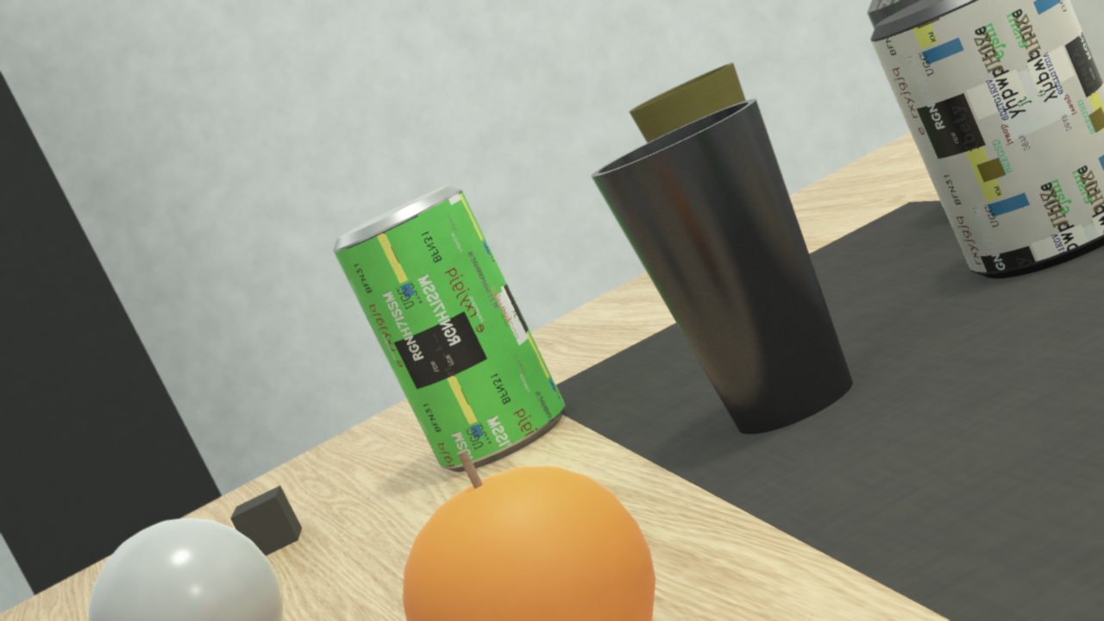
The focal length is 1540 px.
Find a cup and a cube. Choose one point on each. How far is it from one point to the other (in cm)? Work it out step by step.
Cup: at (731, 265), depth ≈ 53.2 cm
Cube: at (267, 521), depth ≈ 73.5 cm
Offset in the image plane ≈ 23.0 cm
Depth offset = 73.5 - 53.2 = 20.3 cm
Distance = √(offset in the image plane² + depth offset²) = √(23.0² + 20.3²) = 30.7 cm
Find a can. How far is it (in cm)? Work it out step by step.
Position in the image: (451, 329)
Edges: (392, 210), (512, 452)
Size in the image = √((512 - 392)² + (452 - 210)²) = 270 px
Actual size ≈ 12.3 cm
Distance from the camera = focal length × actual size / size in the image = 1540 × 12.3 / 270 = 70.2 cm
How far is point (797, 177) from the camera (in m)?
3.064
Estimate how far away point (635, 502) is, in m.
0.544
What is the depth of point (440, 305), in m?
0.690
